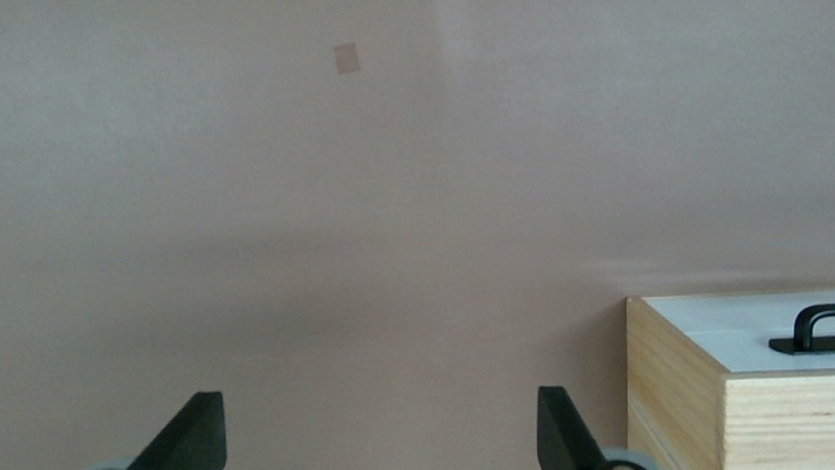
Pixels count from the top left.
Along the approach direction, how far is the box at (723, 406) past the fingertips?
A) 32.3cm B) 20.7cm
B
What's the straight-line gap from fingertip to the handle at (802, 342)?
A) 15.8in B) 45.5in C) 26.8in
A
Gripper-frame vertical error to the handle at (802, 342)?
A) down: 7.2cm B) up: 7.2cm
A
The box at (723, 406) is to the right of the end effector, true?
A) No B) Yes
B
